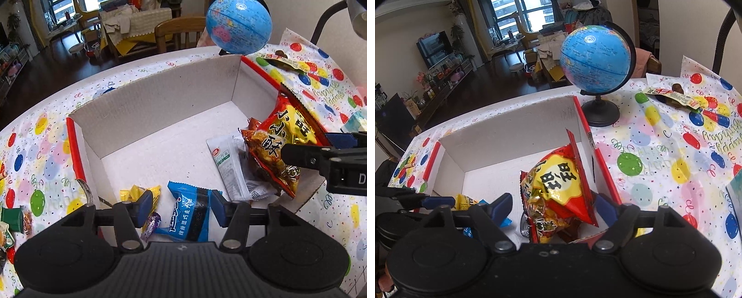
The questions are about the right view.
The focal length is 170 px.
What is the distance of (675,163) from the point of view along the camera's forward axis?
10.03 inches

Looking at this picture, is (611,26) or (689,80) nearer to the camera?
(611,26)

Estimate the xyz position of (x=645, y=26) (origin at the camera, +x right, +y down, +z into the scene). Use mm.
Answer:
(1753, -2511, 2234)

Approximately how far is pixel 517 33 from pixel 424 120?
322.6 cm

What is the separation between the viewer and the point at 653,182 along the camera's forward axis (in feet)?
0.817

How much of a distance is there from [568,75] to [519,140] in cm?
15.3

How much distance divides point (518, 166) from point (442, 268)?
303mm

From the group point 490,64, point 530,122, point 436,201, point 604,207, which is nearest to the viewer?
point 604,207

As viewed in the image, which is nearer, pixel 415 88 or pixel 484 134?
pixel 484 134

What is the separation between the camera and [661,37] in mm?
670

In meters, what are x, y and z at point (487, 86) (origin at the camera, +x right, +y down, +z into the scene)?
(-1.207, -1.239, 2.695)

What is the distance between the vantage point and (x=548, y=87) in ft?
6.841

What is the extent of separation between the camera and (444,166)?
0.286 meters

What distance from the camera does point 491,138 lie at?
305 mm

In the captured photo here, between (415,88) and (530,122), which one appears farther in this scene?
(415,88)

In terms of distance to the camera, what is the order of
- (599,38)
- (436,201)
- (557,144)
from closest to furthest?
(436,201) → (599,38) → (557,144)

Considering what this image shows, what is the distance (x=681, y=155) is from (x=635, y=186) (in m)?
0.111

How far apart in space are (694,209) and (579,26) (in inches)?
81.63

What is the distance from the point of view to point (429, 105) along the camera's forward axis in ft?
7.247

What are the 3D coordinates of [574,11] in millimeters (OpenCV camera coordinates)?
(371, -2846, 2445)

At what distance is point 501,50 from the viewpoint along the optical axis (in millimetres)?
2722

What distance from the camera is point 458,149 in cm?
30.6

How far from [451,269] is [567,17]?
4.100m
